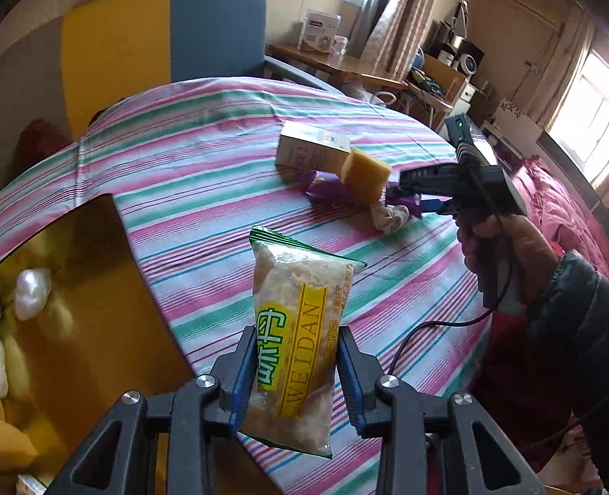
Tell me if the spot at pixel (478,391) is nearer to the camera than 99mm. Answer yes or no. no
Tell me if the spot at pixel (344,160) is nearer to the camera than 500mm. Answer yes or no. yes
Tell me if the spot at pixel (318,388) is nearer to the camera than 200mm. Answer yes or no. yes
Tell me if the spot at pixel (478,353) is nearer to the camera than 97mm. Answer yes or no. no
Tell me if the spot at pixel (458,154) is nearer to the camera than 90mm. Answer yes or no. no
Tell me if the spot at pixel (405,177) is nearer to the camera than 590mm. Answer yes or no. yes
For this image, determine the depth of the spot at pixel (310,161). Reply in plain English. Around 335mm.
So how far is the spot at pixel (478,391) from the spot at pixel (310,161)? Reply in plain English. Around 357mm.
